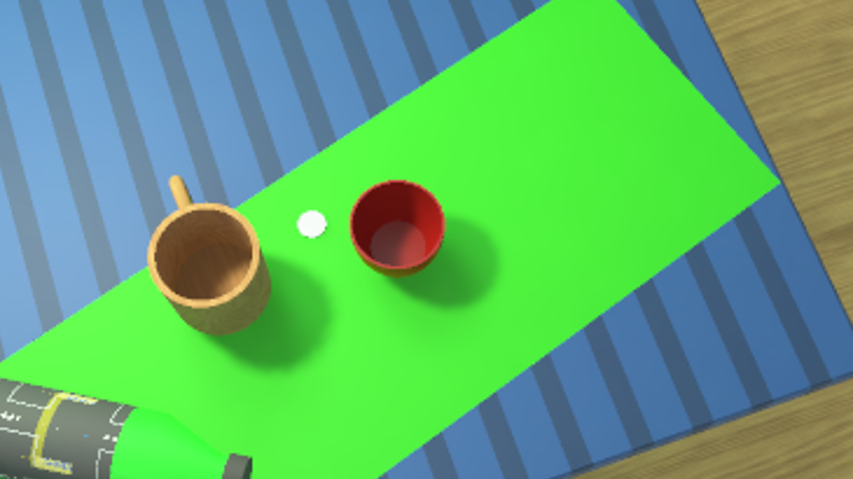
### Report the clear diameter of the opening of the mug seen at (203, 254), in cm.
6.4

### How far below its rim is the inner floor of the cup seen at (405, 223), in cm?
4.3

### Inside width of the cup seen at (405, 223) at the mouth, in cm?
6.2

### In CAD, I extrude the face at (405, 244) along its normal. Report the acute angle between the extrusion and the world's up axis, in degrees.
0

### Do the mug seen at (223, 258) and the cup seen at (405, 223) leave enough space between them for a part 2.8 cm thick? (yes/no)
yes

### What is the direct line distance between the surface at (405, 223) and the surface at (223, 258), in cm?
13.3

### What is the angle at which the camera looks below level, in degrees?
69

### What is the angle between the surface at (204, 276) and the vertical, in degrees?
90

